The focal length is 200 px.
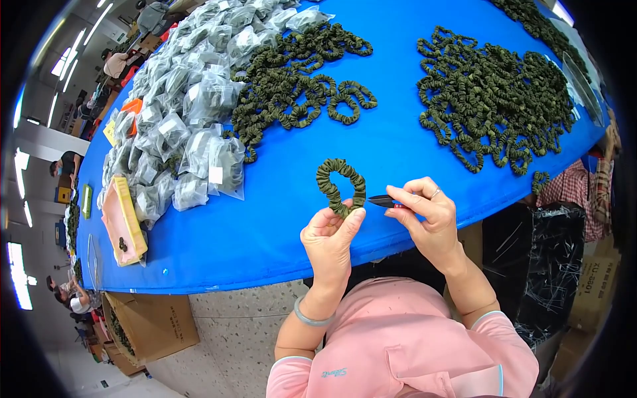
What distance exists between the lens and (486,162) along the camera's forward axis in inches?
11.58

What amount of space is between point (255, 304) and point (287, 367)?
109.8 centimetres

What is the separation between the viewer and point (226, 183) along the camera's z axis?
0.380m

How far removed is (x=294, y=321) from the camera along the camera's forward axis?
30.8 cm

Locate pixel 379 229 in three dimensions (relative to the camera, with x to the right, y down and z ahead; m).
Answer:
(0.108, 0.048, 0.338)

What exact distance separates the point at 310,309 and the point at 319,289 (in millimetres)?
46

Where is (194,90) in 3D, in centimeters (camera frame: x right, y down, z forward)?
(-30.8, -28.2, 38.8)

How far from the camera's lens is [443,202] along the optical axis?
0.208 m

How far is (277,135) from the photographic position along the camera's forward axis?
0.408 m

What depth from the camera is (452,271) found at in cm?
22.5

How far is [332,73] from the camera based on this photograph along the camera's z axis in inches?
15.65

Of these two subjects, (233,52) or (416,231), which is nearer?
(416,231)

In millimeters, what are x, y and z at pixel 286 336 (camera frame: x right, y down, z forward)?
(-56, 244, 307)

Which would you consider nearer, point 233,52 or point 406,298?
point 406,298

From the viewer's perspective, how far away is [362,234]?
35.0 cm

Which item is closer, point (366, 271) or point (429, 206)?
point (429, 206)

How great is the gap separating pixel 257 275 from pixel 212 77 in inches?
17.44

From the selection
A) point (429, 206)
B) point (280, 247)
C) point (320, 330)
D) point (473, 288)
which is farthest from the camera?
point (280, 247)

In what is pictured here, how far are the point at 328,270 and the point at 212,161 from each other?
1.055ft

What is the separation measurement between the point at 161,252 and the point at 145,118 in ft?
1.315

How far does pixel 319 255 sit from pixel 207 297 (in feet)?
4.905

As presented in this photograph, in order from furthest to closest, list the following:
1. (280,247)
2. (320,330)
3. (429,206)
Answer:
(280,247)
(320,330)
(429,206)

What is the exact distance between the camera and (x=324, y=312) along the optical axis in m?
0.276
